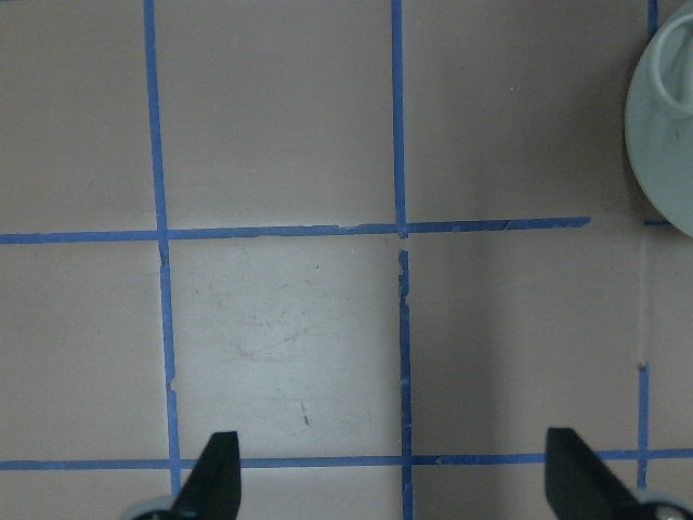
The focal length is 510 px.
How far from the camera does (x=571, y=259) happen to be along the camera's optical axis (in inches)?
19.27

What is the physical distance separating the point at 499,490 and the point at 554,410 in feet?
0.327

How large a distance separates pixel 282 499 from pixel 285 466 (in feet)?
0.119

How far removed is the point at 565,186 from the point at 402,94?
7.01 inches

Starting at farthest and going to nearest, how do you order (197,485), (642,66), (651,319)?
1. (651,319)
2. (642,66)
3. (197,485)

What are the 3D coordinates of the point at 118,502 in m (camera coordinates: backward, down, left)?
(-0.521, 0.251, 0.244)

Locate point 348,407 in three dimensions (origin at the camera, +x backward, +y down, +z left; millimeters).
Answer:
(-507, 150, 7)

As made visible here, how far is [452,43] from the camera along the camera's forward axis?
0.467 m

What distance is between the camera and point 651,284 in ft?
1.610

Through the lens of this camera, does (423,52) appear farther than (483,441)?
No

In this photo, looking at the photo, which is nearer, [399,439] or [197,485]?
[197,485]

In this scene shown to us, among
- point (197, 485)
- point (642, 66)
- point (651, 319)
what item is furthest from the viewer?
point (651, 319)

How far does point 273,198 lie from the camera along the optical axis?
0.487 metres

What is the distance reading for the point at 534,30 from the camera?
18.30 inches

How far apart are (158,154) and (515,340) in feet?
1.281

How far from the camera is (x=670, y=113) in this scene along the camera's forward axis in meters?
0.380

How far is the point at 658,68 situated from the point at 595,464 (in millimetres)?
373

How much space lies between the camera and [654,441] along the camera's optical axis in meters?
0.506

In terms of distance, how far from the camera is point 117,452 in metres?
0.518

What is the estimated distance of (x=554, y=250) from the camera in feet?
1.604

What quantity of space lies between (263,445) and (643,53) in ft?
1.666

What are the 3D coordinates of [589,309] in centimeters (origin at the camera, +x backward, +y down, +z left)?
(-49.4, 5.0, -22.9)

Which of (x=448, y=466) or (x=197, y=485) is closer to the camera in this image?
(x=197, y=485)
